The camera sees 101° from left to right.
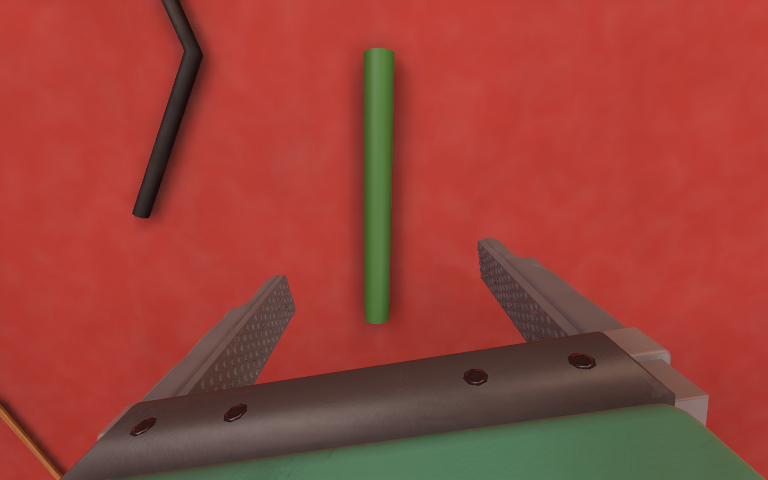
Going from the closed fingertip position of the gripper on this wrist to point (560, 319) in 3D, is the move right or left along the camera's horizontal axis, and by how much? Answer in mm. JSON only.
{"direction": "right", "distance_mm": 53}

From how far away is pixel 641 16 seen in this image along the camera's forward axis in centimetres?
36.6

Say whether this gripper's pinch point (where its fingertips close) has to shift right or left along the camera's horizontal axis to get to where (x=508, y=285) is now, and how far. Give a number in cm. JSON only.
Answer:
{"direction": "right", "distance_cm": 5.2}

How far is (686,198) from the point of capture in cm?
42.3

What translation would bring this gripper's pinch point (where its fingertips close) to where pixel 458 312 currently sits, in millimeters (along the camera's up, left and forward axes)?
(-87, -111, 291)

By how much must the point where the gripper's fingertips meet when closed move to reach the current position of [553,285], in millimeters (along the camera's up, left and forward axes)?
(5, -60, -72)

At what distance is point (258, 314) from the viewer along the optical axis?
145 mm

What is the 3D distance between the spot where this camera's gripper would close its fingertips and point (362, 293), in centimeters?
29.2

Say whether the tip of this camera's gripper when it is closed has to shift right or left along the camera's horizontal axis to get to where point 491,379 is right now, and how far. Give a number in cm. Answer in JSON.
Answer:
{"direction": "right", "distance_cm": 2.1}

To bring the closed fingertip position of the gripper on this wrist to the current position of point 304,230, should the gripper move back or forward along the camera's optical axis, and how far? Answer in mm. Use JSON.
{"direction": "forward", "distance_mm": 259}

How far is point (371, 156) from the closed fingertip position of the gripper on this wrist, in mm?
232

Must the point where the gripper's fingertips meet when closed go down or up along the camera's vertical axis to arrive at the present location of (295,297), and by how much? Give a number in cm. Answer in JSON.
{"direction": "down", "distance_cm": 6.4}

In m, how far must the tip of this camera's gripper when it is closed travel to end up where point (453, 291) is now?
0.304

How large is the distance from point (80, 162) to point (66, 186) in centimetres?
4.2

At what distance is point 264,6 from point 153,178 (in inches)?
9.87

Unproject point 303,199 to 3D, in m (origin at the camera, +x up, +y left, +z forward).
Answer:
(0.055, 0.109, 0.431)

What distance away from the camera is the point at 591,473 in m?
0.042

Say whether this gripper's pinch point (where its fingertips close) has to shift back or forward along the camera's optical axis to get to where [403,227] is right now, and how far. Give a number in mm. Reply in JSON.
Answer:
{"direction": "forward", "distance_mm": 255}

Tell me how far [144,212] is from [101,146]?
0.100 meters

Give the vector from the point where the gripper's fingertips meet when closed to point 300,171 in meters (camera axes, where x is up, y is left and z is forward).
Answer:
(0.112, 0.110, 0.236)
